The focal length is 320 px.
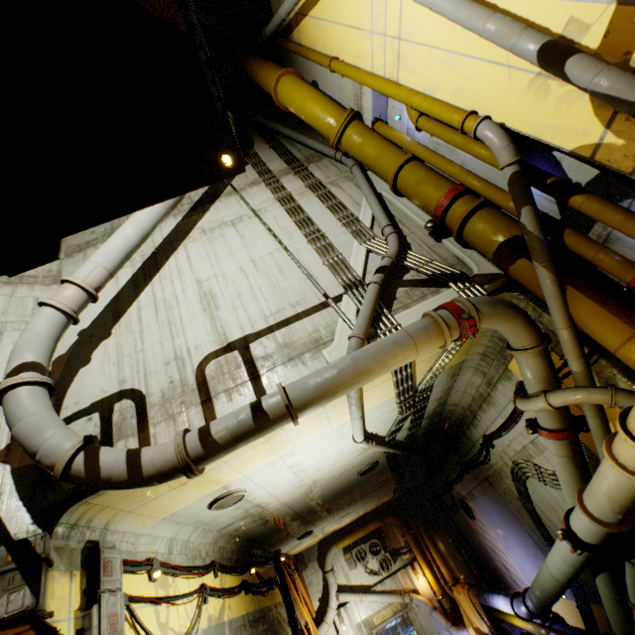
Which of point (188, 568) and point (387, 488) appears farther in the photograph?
point (387, 488)

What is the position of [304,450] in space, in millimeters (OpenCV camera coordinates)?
(-301, 2998, 7133)

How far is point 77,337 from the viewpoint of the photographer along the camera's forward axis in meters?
6.46

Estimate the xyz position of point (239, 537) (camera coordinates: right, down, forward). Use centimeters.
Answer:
(-245, 691, 998)

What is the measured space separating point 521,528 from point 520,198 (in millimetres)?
9788

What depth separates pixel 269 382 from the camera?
205 inches

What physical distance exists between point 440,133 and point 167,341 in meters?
6.42

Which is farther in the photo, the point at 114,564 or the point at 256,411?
the point at 114,564

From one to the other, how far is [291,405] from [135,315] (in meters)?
4.33

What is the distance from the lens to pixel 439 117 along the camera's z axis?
16.8 feet

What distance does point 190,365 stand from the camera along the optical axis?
5.64 metres

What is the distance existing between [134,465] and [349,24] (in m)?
9.18

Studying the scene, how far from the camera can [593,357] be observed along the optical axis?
486 cm

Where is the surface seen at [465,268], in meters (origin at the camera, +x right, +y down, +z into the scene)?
(2.86, -0.95, 6.11)

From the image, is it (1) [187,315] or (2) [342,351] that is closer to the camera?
(2) [342,351]

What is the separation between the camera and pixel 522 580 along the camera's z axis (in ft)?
35.7

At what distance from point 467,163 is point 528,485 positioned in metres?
7.86

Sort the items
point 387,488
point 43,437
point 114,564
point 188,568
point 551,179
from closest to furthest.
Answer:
point 43,437 < point 551,179 < point 114,564 < point 188,568 < point 387,488

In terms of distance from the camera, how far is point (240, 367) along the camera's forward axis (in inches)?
215

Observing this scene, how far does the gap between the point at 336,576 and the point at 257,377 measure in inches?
722

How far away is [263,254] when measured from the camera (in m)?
7.25

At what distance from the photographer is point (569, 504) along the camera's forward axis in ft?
18.7

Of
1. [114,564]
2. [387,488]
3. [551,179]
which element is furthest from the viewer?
[387,488]
